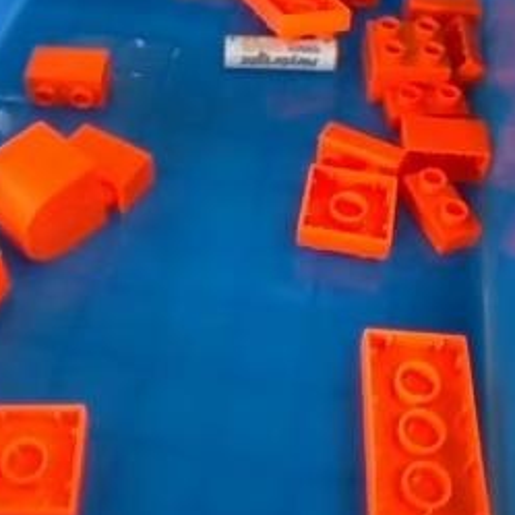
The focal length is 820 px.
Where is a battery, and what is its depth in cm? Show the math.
Pixel: (245, 50)
Opposite edges: (224, 51), (337, 55)
Size in the image = sqrt((337 - 224)**2 + (55 - 51)**2) = 113 px
Physical size ~ 4.5 cm
Distance from the camera = focal length * physical size / size in the image = 820 * 4.5 / 113 = 32.7 cm
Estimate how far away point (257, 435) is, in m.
0.224
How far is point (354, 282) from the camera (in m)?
0.257
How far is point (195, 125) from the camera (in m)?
0.306
